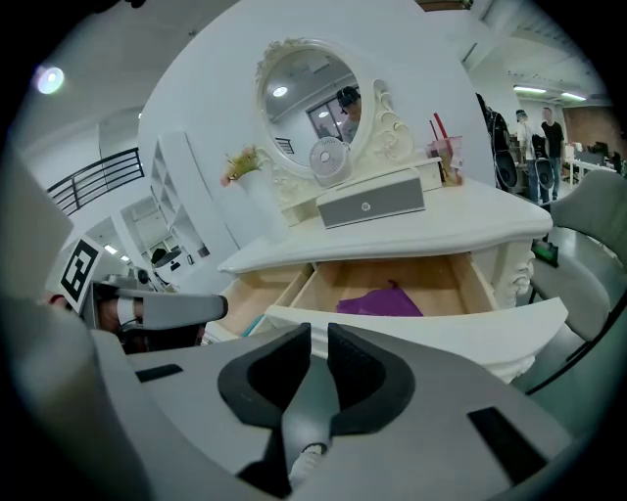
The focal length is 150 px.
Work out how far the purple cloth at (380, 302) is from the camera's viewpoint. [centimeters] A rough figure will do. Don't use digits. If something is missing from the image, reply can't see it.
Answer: Twenty-eight centimetres.
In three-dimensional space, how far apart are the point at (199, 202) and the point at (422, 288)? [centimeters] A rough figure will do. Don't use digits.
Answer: One hundred forty-eight centimetres.
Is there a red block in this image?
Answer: No.
